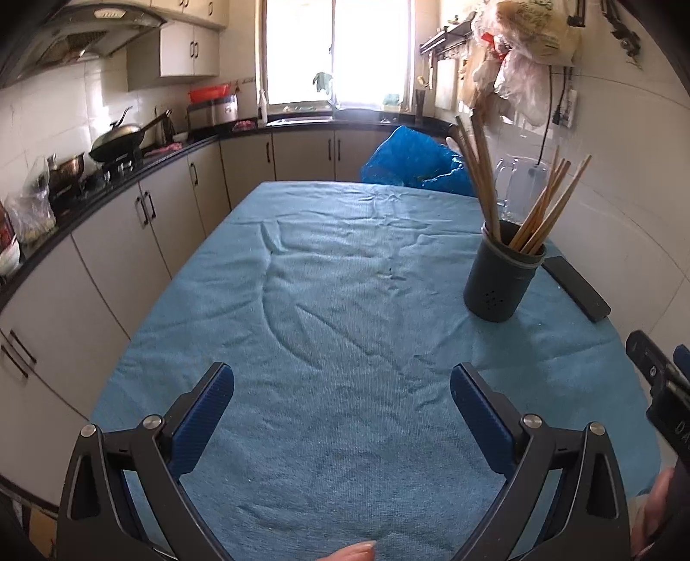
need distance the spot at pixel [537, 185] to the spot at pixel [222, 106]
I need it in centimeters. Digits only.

162.3

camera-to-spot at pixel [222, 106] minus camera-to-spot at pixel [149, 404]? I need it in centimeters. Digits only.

100.5

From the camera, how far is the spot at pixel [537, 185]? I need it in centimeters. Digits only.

42.5

